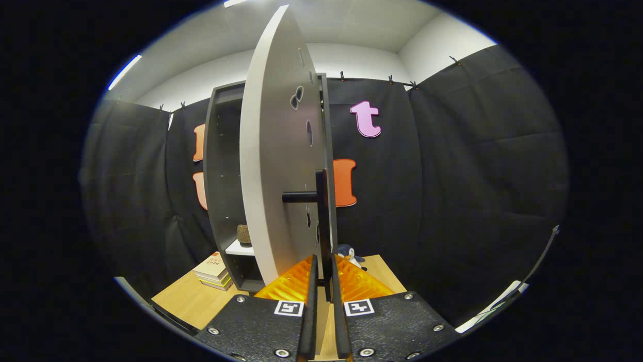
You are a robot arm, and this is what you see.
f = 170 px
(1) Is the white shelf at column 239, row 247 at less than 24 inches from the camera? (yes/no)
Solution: yes
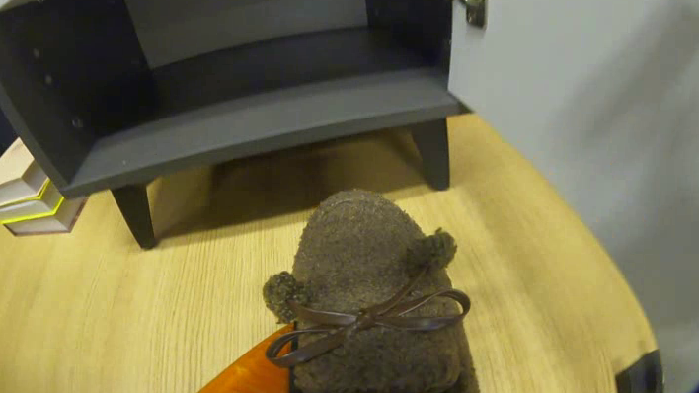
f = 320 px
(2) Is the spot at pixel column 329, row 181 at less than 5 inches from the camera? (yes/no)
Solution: no
